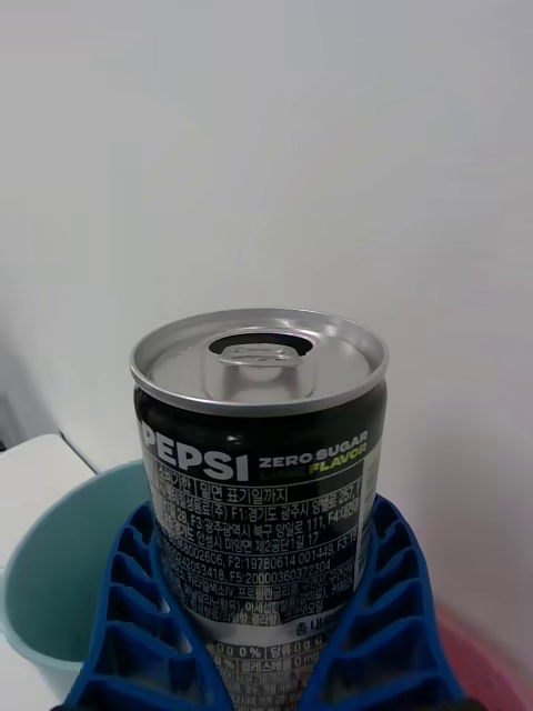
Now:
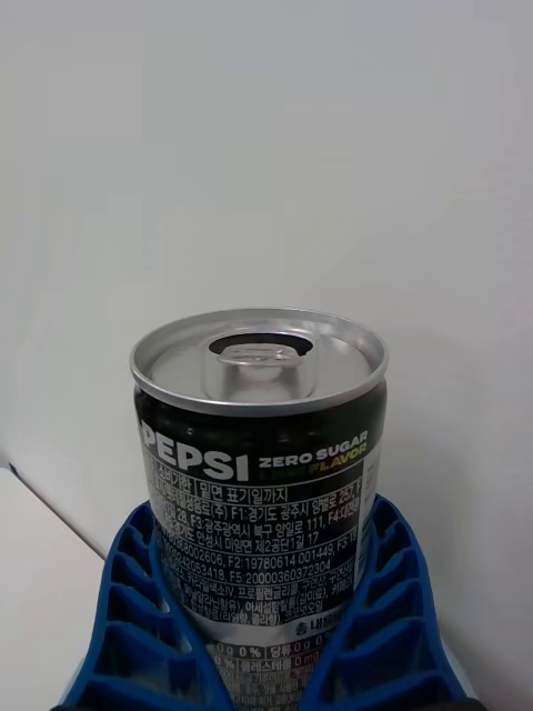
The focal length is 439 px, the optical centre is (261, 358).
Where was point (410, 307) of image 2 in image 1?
[217, 288]
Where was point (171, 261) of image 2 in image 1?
[116, 266]
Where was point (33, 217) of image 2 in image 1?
[47, 238]
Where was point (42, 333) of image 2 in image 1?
[62, 322]
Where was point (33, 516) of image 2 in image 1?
[71, 468]
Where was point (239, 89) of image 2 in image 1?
[129, 161]
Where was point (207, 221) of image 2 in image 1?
[128, 240]
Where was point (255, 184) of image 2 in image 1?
[145, 217]
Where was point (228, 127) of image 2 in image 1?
[128, 182]
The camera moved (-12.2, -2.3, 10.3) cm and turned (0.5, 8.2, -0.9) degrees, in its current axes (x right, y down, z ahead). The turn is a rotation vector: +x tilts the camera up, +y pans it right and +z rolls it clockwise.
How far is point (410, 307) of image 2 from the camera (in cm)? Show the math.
In image 1: (217, 288)
Lens distortion: small
With the camera's turn undone = (217, 288) rotated by (-0.5, -8.2, 0.9) degrees = (153, 289)
Parallax in x = 153 - 410 = -257 px
Pixels from centre = 153 - 261 = -108 px
Depth = (focal length × move right - pixels from centre × move ahead) / parallax = (439 × (-12.2) - (-108) × 10.3) / (-257) = (-5355.8 - (-1112.4)) / (-257) = -4243.4 / (-257) = 16.5 cm
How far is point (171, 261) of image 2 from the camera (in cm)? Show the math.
In image 1: (116, 266)
Lens distortion: small
With the camera's turn undone = (116, 266) rotated by (-0.5, -8.2, 0.9) degrees = (44, 262)
Parallax in x = 44 - 171 = -127 px
Pixels from centre = 44 - 261 = -217 px
Depth = (focal length × move right - pixels from centre × move ahead) / parallax = (439 × (-12.2) - (-217) × 10.3) / (-127) = (-5355.8 - (-2235.1)) / (-127) = -3120.7 / (-127) = 24.6 cm
